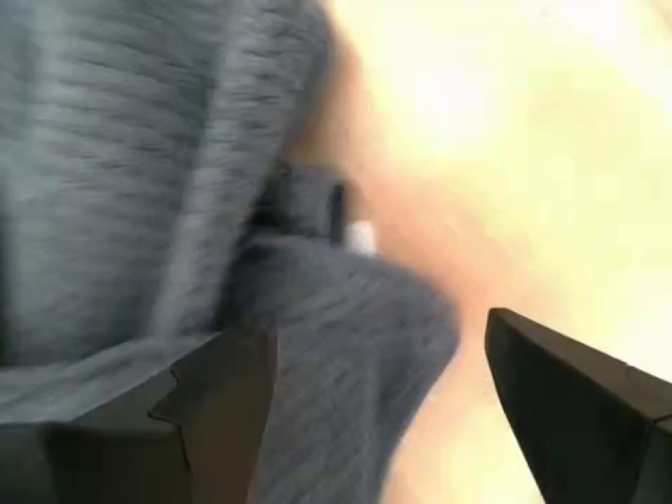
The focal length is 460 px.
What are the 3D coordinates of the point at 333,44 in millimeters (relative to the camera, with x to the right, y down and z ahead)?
(-1, -67, 146)

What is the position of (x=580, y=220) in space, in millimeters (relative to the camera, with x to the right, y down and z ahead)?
(72, -9, 131)

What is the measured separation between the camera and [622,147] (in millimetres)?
126

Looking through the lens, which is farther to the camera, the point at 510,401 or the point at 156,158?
the point at 156,158

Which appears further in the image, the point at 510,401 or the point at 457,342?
the point at 457,342

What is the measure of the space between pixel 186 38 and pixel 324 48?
0.04m

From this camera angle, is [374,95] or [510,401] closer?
[510,401]

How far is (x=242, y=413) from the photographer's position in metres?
0.08

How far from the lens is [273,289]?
148 millimetres

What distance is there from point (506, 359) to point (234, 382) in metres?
0.06

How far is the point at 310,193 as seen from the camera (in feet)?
0.49

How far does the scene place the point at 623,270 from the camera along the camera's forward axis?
0.425 ft

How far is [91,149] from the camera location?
0.449ft

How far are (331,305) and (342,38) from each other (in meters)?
0.09

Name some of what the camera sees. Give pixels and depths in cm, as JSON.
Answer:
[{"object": "small white tag", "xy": [360, 238], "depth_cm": 15.2}]

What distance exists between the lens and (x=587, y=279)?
0.435ft

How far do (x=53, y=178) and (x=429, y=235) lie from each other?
0.12 metres

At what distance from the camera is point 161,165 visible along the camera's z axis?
0.471 feet
